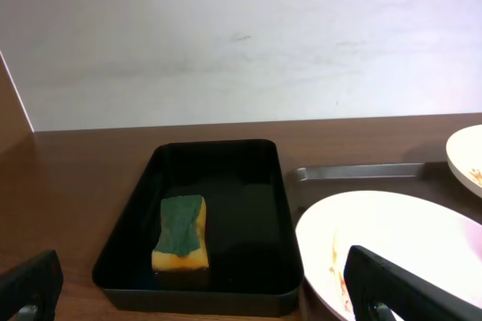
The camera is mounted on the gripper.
The sideways correction needed to align the end effector with the white plate seen at 415,232 is 22 centimeters to the right.
Centering the tool tip on the black tray seen at 227,170 calls for a sideways translation of 3 centimeters to the right.
